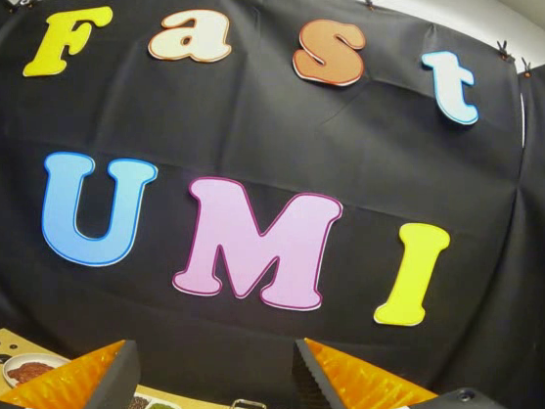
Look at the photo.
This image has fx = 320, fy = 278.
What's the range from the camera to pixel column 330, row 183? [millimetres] Looks like 732 millimetres.
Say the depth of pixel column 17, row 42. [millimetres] Looks like 740 millimetres.
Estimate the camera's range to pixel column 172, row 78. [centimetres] Depth: 74.4 centimetres.
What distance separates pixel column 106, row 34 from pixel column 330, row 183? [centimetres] Best guess: 82.6 centimetres.
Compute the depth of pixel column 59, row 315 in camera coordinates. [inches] It's 27.1 inches away.
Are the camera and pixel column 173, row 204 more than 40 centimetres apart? yes
